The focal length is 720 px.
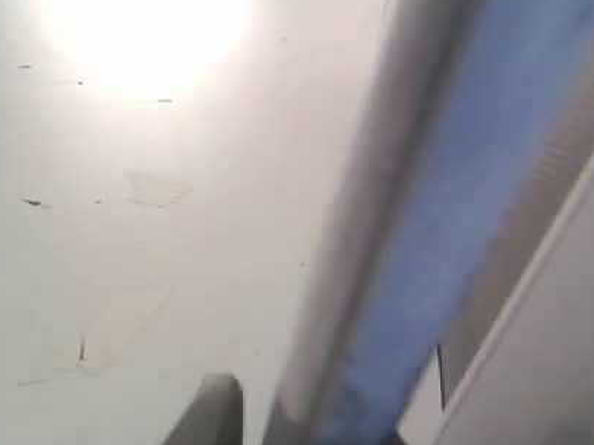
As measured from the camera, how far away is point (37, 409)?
24.0 centimetres

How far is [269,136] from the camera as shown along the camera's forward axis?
37.8 centimetres

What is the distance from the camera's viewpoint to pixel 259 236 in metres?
0.318

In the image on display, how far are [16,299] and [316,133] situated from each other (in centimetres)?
17.8

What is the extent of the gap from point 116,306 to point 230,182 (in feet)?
0.307

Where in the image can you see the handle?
(433, 186)

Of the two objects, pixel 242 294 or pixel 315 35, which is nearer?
pixel 242 294

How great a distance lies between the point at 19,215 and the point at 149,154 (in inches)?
2.82

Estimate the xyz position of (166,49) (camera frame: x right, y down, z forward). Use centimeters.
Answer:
(-7.8, -10.4, 43.4)

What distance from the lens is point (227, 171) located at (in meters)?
0.351

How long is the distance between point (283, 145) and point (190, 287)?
0.366 feet

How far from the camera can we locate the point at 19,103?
0.372 meters

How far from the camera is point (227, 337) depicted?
0.272 m

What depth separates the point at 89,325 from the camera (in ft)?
0.882

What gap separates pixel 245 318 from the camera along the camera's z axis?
28.1 centimetres

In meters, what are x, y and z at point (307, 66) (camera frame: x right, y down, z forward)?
(0.007, -0.093, 0.435)

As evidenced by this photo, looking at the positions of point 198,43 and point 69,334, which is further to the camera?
point 198,43
